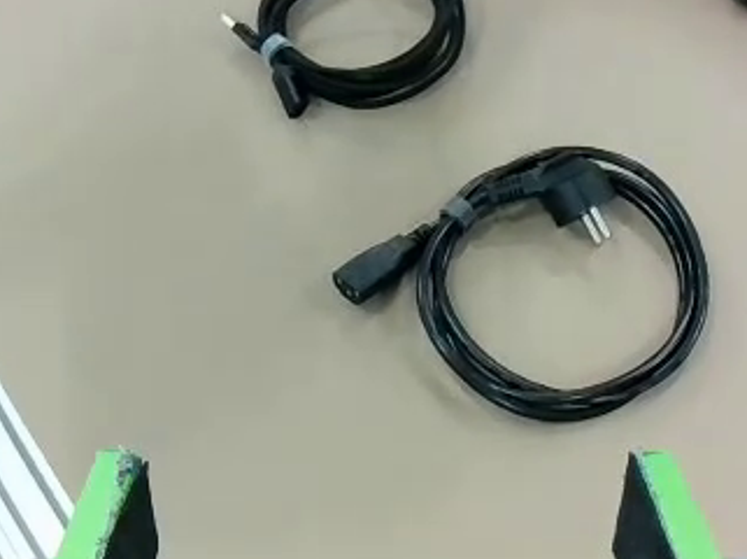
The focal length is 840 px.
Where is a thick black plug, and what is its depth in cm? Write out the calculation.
Position in the image: (575, 194)
Endpoints: (543, 192), (605, 203)
Size in pixels = sqrt((605 - 543)^2 + (203 - 192)^2) = 63 px
Real size ≈ 3.4 cm
Depth = focal length * real size / size in pixels = 840 * 3.4 / 63 = 45.3 cm
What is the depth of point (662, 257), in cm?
44.8
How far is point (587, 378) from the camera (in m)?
0.421
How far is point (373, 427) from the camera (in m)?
0.421
